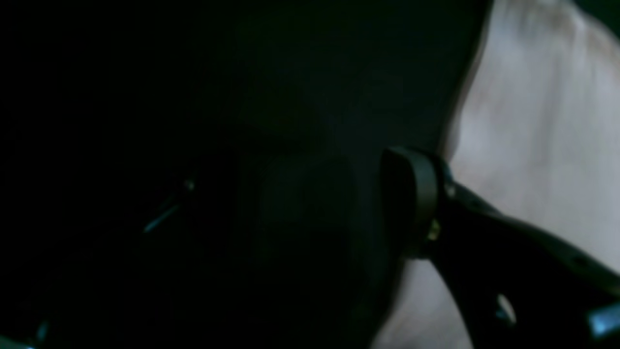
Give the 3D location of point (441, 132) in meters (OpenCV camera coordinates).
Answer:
(0.072, -0.026, 0.149)

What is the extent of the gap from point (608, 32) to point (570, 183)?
9.4cm

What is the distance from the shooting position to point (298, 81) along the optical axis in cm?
14.7

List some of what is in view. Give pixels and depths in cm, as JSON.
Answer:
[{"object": "T-shirt", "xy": [542, 120], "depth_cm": 15.1}]

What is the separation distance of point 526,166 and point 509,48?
0.224 ft

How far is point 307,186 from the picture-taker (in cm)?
14.6

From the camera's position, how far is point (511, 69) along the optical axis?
0.15 metres

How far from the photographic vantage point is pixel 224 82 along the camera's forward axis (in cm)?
14.5

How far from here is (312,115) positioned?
0.15 metres

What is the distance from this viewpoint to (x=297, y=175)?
0.15 m

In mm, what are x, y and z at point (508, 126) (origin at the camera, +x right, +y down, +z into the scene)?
(111, -29, 150)

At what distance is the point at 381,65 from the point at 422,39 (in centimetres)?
2.8

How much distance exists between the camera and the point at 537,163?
15.1cm

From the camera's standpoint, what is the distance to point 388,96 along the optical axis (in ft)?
0.49

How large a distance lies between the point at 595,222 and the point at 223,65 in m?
0.24
